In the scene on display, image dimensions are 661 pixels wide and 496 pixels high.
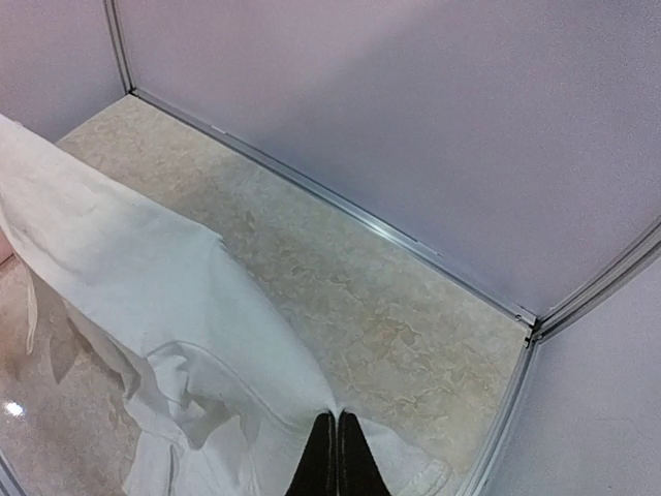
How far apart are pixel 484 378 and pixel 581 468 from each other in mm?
227

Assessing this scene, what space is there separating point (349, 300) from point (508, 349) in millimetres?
279

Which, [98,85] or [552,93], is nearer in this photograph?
[552,93]

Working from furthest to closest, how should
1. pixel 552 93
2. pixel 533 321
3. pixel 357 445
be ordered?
pixel 533 321 > pixel 552 93 > pixel 357 445

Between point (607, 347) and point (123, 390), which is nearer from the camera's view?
point (607, 347)

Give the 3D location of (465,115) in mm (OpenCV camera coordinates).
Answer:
(174, -172, 417)

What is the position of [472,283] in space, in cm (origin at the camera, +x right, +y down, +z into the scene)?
(24.6, 6.5, 58.3)

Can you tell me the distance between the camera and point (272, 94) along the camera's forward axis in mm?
585

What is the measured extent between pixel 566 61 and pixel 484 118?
0.438ft

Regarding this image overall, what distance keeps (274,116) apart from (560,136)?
48.2 cm

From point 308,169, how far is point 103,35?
2.282 ft

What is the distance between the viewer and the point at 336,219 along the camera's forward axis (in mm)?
628

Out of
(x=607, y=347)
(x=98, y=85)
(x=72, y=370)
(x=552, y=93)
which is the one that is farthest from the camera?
(x=98, y=85)

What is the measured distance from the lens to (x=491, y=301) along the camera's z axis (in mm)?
568

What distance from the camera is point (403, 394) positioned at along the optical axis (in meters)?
0.463

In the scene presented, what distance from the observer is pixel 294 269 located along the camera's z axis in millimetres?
561

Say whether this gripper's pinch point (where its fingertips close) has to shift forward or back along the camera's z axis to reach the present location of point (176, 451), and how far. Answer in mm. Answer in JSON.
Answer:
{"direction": "forward", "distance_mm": 261}

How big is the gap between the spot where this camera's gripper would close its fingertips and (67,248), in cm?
27.5

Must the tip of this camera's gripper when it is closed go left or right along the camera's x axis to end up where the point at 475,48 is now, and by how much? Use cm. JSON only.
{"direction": "right", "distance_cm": 16.8}

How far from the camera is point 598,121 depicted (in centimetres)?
30.8

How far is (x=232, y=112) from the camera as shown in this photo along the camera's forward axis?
67.9cm

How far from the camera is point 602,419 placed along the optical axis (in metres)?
0.286

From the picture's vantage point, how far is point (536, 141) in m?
0.377

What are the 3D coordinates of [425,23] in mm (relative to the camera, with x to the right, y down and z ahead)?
(113, -271, 359)

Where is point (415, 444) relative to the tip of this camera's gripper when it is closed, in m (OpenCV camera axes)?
(0.113, 0.218, 0.328)

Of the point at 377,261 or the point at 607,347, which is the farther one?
the point at 377,261
